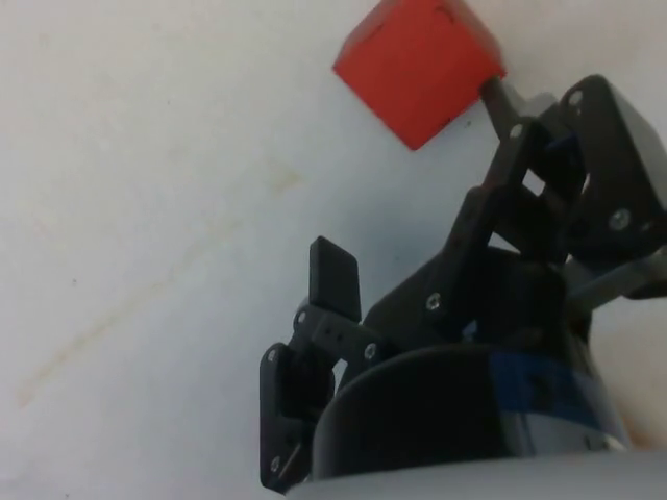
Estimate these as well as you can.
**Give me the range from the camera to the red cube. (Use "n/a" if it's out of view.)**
Approximately 24.9 centimeters

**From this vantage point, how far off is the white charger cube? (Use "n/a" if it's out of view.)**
n/a

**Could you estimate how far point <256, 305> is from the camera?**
Approximately 39.7 centimeters

